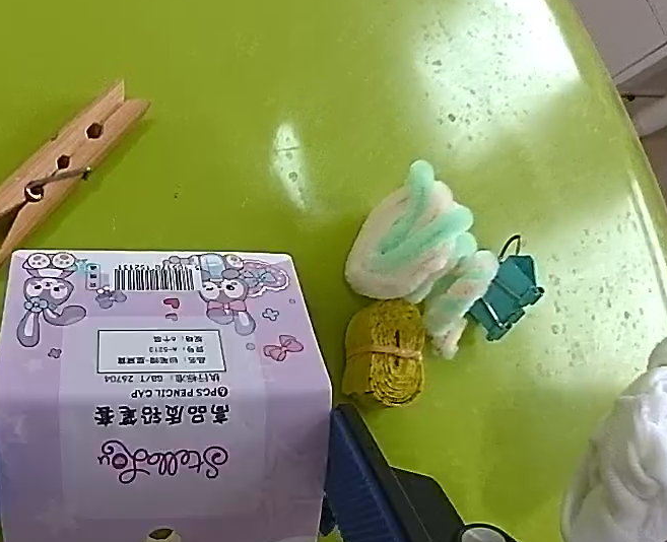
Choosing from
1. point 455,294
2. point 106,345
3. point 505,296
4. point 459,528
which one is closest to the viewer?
point 459,528

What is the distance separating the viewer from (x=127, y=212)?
153mm

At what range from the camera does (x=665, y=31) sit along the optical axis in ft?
2.797

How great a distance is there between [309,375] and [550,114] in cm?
19.0

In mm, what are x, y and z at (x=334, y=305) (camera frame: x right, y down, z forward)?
(0, 9, 176)

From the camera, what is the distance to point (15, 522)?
100 mm

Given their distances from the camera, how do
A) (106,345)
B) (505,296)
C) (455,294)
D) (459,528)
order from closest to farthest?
(459,528), (106,345), (455,294), (505,296)

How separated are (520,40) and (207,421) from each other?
22.6 centimetres

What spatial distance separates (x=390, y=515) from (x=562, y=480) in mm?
147

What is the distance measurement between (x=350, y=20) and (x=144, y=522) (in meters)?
0.175

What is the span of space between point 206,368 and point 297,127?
0.095 meters

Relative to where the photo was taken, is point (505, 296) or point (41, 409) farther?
point (505, 296)

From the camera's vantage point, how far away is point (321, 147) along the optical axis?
7.39 inches

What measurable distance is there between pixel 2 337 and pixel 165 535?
0.167ft

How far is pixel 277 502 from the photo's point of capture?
0.386 feet

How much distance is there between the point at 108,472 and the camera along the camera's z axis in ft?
0.343

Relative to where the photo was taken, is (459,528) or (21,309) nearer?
(459,528)

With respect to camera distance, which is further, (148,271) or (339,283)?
(339,283)

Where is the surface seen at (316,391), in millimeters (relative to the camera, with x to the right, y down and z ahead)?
(-3, 23, 118)

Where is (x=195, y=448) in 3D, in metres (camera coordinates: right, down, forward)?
(-0.024, 0.033, 0.110)

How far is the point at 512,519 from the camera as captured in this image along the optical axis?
19.3 cm

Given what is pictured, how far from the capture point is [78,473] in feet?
0.337

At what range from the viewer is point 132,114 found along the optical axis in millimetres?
148
